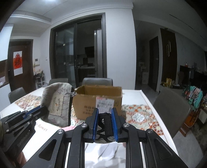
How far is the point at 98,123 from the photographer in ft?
0.35

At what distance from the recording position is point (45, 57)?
1685mm

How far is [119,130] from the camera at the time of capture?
2.75 inches

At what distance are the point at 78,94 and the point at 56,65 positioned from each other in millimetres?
2048

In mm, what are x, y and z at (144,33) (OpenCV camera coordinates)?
(1696, -2380, 2479)

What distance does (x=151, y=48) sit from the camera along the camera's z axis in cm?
262.4

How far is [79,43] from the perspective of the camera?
3.31 metres

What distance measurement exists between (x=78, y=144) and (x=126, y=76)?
158.7 cm

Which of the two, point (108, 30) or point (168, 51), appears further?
point (168, 51)

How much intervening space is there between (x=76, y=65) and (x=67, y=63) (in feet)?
0.94

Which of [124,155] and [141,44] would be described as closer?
[124,155]

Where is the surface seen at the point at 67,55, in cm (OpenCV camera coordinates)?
(-92.9, -83.1, 170.4)

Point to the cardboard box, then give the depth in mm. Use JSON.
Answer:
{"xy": [98, 99], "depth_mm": 321}

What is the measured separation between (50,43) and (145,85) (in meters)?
3.93

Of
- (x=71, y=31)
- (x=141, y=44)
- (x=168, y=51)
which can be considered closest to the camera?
(x=71, y=31)

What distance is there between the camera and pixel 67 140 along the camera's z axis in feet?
0.20

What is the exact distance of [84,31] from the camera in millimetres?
2524

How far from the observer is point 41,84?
1755mm
